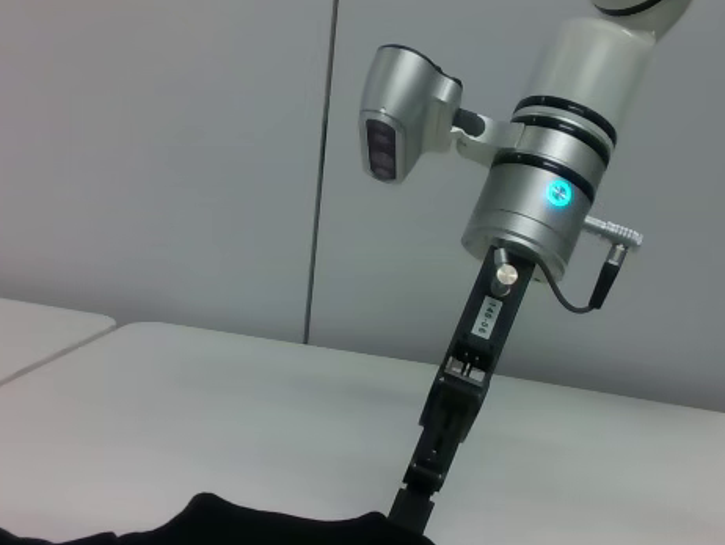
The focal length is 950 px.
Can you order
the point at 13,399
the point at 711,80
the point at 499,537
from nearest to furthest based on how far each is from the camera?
1. the point at 499,537
2. the point at 13,399
3. the point at 711,80

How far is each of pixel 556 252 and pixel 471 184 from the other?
371 millimetres

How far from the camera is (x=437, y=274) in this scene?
0.865 m

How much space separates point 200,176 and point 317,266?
139 mm

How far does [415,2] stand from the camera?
0.826 meters

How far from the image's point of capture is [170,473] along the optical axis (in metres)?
0.569

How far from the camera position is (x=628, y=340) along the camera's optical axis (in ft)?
2.761

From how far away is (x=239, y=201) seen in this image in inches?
34.96

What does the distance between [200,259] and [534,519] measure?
1.503 ft

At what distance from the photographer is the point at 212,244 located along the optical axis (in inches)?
35.45

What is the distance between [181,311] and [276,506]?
0.408 metres

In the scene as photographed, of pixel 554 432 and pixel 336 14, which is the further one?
pixel 336 14

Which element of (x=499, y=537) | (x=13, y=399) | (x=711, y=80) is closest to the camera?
(x=499, y=537)

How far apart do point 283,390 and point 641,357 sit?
0.321 meters

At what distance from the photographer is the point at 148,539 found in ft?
1.527

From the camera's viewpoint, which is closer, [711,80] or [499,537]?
[499,537]

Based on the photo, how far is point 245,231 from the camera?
0.892 meters

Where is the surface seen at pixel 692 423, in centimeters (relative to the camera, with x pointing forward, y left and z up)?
(75.8, -25.8, -11.8)

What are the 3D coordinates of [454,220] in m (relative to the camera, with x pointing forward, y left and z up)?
(0.854, -0.082, 0.046)

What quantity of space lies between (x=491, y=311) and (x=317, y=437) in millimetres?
224

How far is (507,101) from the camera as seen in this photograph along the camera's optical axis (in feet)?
2.712

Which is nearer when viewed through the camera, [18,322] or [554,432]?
[554,432]

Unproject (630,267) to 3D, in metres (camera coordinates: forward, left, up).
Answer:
(0.831, -0.230, 0.004)
